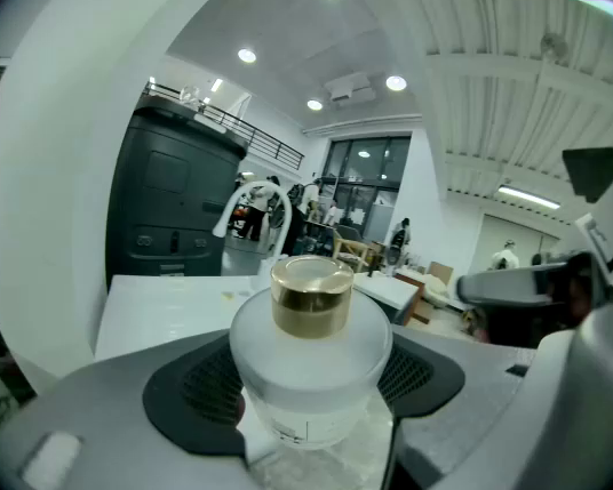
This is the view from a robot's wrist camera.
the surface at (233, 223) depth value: 376 cm
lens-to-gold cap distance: 6 cm
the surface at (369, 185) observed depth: 502 cm
